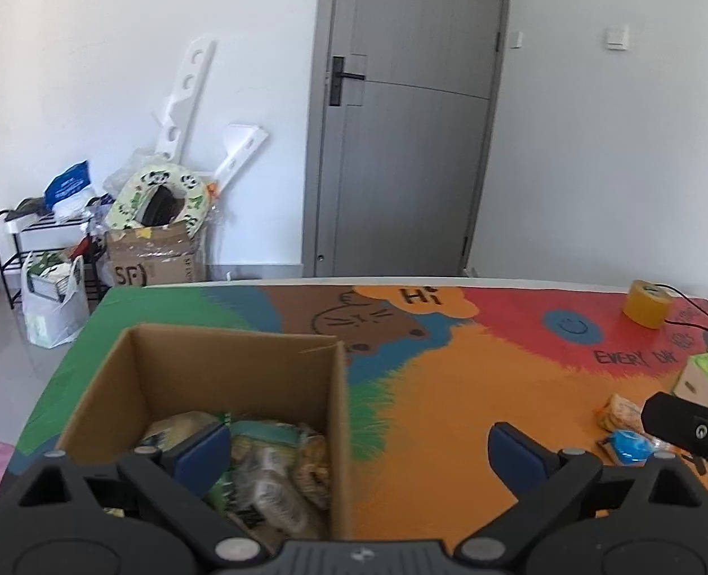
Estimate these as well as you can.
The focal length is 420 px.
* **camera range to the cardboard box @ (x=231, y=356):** 27 cm
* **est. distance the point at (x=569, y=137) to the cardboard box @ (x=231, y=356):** 143 cm
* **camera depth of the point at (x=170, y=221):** 157 cm
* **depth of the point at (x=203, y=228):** 164 cm
